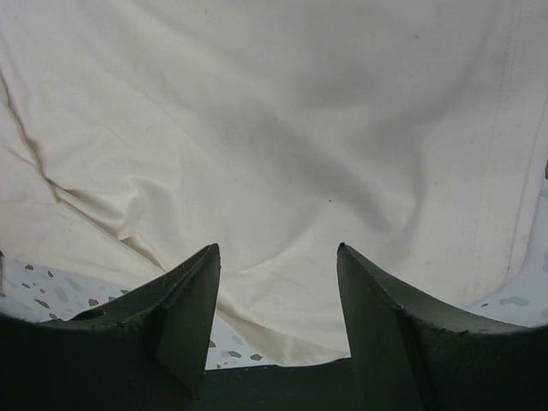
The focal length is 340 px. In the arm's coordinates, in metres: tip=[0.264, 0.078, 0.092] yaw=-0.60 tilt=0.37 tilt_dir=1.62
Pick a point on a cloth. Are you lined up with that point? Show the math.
Cloth: pixel (282, 130)
Where the gripper would land: (309, 168)
Error right in the picture ≈ -0.017 m
Error up in the picture ≈ 0.025 m
Picture right, in the arm's axes = (cos(yaw), sin(yaw)) = (cos(-0.60), sin(-0.60)) = (0.825, -0.565)
Picture up, in the arm's axes = (-sin(yaw), cos(yaw)) = (0.565, 0.825)
Move = error right × picture right + error up × picture up = -0.017 × (0.825, -0.565) + 0.025 × (0.565, 0.825) = (0.000, 0.030) m
Goal = tip + move = (0.264, 0.078) + (0.000, 0.030) = (0.264, 0.108) m
Length of the move = √(0.000² + 0.030²) = 0.030 m
Lined up (within 0.02 m)? 0.030 ≥ 0.02, so no
